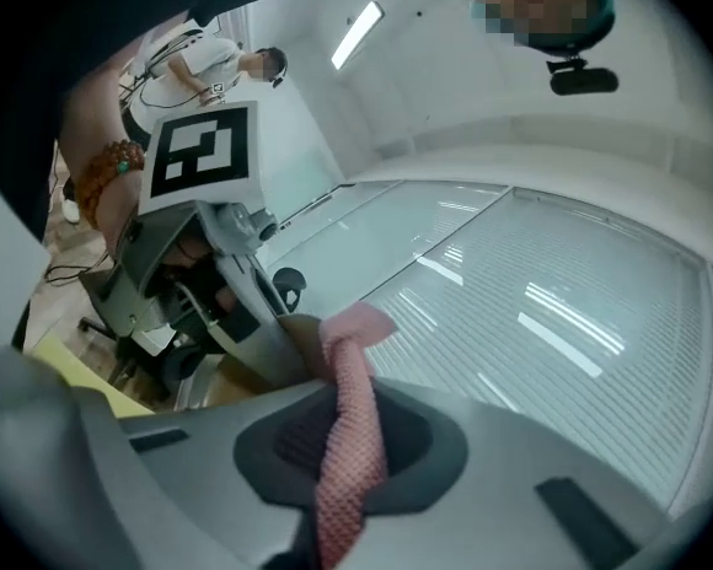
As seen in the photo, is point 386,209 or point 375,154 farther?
point 375,154

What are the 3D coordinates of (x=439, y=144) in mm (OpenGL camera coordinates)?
(1101, 1868, -1995)

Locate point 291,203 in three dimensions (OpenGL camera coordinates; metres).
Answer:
(-1.105, 1.404, -2.935)

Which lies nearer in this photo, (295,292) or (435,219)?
(295,292)

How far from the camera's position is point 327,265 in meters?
1.023

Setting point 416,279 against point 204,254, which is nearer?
point 204,254

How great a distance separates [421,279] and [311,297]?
501 millimetres

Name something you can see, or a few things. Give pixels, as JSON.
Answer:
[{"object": "strip light", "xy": [358, 32]}]

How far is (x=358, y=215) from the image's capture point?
1419mm

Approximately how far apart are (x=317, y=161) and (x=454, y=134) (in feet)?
6.852

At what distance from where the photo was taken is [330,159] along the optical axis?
276.7cm

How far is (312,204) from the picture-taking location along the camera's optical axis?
274.6 centimetres

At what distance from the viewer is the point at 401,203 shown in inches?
48.76

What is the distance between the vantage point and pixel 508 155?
1.117 m

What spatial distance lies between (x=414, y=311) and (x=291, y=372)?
52.1 cm

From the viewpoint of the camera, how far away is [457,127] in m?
1.625

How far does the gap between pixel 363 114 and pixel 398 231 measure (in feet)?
9.698

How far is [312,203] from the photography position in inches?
112.53
